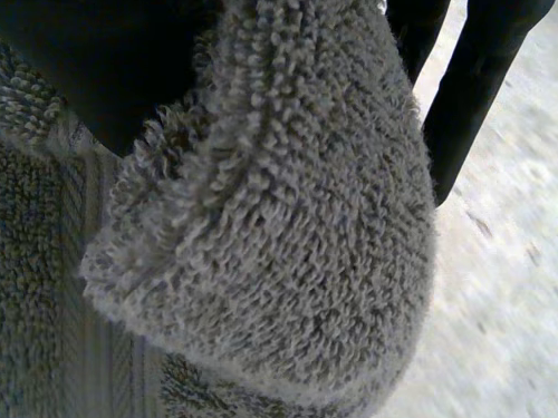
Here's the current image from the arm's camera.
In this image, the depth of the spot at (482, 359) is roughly 0.490 m.
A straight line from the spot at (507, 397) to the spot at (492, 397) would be 0.017 m long.
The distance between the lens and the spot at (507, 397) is 0.470 m.
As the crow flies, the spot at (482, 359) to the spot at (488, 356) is 0.008 m.
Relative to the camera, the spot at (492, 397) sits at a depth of 0.469 m.
